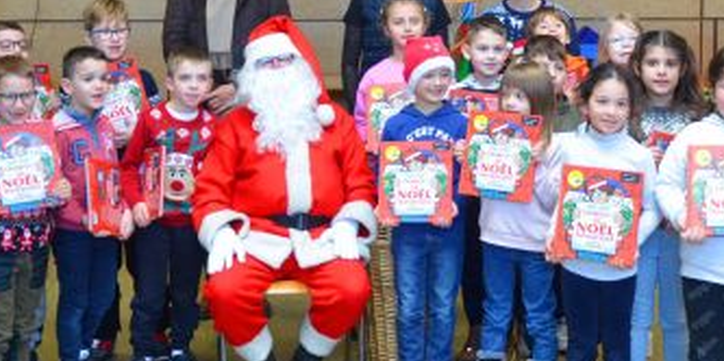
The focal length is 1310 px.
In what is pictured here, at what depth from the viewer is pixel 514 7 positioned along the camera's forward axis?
546 cm

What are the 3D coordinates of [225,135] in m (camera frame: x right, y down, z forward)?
(-0.48, -0.16, 4.60)

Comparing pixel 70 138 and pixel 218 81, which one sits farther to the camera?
pixel 218 81

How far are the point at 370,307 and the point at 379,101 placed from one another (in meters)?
0.76

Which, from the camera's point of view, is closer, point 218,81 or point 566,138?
point 566,138

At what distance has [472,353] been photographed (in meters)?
5.06

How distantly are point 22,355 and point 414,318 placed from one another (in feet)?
4.31

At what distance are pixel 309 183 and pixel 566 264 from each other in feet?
3.34

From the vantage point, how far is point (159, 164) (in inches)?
186

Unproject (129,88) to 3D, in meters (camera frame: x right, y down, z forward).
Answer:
(-0.86, -0.35, 4.94)

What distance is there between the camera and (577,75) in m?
4.79

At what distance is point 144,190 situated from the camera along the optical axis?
473cm

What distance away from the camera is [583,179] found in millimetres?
3864

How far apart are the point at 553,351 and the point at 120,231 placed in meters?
1.54

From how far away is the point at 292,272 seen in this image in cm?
454

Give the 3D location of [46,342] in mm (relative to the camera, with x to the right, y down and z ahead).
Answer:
(-1283, 660, 5466)

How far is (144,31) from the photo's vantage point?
378 inches

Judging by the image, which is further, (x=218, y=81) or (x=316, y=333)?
(x=218, y=81)

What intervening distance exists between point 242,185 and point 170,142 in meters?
0.35

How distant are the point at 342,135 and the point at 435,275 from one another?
0.59 meters

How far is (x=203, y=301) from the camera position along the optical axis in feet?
19.9
